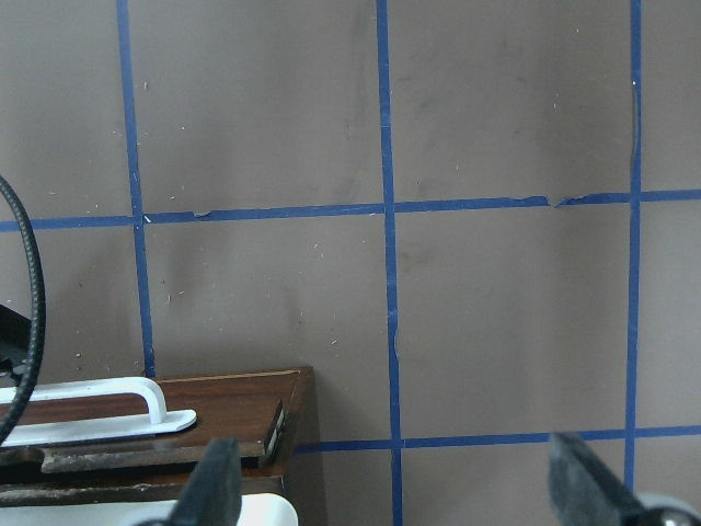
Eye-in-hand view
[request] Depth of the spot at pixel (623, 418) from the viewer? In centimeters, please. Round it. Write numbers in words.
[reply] Fifty-two centimetres
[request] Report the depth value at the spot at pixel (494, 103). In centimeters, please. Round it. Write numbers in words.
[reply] Forty-eight centimetres
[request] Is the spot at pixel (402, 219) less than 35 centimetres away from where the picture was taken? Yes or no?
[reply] No
